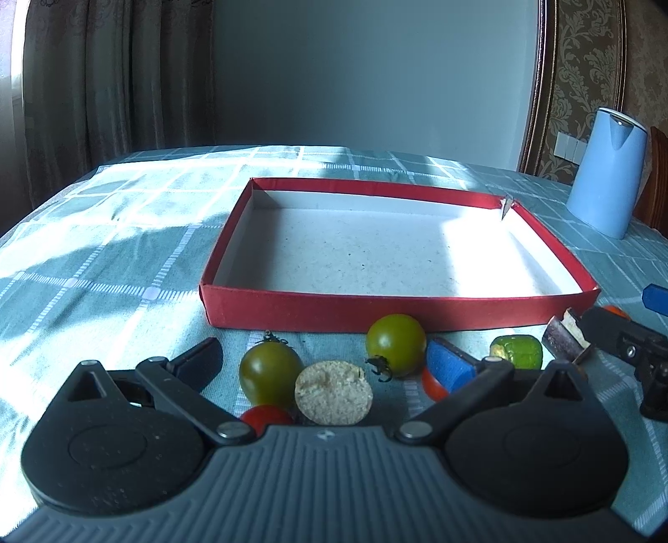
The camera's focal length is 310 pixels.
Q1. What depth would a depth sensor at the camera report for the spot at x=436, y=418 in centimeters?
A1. 6.4 centimeters.

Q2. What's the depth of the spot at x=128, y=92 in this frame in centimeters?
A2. 71.5 centimeters.

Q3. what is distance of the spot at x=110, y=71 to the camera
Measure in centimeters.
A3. 56.9 centimeters.

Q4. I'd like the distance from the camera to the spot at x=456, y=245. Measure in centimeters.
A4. 29.8 centimeters.

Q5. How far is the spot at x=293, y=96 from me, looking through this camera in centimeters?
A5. 107.5 centimeters.

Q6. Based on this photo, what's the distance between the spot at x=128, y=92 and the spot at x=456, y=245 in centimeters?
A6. 100.0 centimeters.

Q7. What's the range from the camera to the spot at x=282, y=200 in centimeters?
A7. 33.5 centimeters.

